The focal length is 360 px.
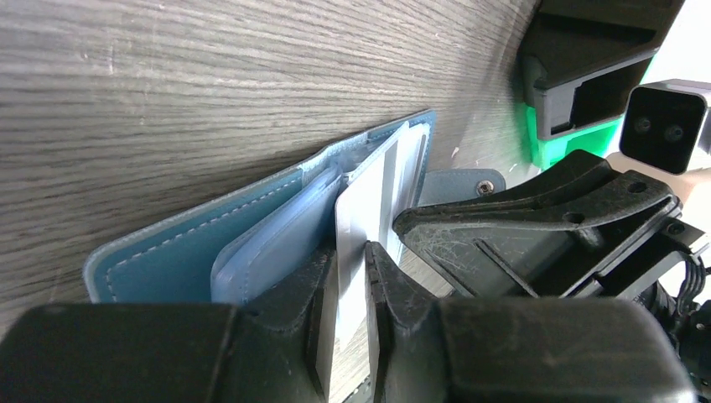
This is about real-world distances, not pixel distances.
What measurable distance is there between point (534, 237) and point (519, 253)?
1.1cm

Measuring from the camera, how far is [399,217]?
17.7cm

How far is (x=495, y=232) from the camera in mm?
169

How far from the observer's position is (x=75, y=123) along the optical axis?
6.4cm

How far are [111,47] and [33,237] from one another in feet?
0.12

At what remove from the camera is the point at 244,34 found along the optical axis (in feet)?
0.27

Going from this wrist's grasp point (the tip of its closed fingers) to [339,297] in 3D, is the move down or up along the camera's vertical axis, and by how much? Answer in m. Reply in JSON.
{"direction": "down", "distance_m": 0.019}

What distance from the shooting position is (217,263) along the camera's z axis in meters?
0.09

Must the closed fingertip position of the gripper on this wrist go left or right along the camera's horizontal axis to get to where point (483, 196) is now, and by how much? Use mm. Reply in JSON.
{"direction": "right", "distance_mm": 69}

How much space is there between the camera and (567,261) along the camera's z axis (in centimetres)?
17.5

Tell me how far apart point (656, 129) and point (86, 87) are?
24.3 centimetres

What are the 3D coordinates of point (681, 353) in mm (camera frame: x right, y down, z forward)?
(179, 82, 197)

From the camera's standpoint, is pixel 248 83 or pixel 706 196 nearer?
pixel 248 83

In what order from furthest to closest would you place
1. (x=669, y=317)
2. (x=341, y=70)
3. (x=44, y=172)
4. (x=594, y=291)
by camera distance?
1. (x=669, y=317)
2. (x=594, y=291)
3. (x=341, y=70)
4. (x=44, y=172)

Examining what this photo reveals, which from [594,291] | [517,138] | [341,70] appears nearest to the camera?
[341,70]

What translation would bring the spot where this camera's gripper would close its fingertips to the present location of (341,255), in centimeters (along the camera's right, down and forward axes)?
(-0.2, 0.1, -1.9)

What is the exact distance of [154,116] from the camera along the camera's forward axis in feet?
0.24

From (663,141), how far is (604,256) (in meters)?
0.08

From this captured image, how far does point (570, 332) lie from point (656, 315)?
0.23 metres

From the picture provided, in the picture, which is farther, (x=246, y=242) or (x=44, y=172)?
(x=246, y=242)

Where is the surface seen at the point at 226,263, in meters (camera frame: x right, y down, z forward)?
(-0.031, 0.014, 0.087)

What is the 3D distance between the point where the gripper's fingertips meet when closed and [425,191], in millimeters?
80

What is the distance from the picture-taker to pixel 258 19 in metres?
0.09

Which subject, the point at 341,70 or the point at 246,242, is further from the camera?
the point at 341,70

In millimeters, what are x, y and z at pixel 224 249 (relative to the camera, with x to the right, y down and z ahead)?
(-33, 11, 91)

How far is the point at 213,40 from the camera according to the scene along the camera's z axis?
78mm

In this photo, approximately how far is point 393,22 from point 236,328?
0.403 feet
